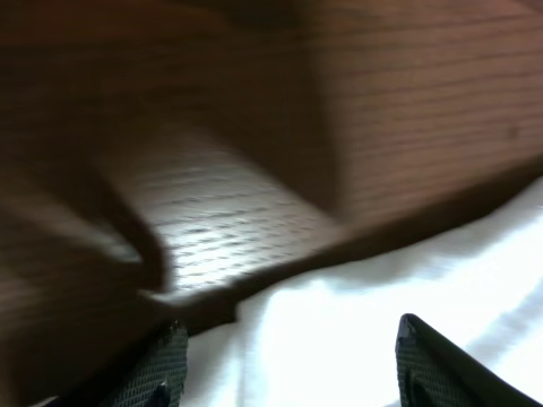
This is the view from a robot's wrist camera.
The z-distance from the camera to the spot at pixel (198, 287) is 10.9 centimeters.
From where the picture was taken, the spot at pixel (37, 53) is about 7.6 centimeters away.
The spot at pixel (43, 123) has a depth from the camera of 8.1 centimeters.
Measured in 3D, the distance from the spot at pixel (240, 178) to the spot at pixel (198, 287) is 3.6 centimeters.
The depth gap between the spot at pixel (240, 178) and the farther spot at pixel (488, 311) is 3.7 centimeters.
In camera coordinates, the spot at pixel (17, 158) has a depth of 8.2 centimeters.
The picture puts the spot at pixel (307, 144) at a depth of 10.1 centimeters.
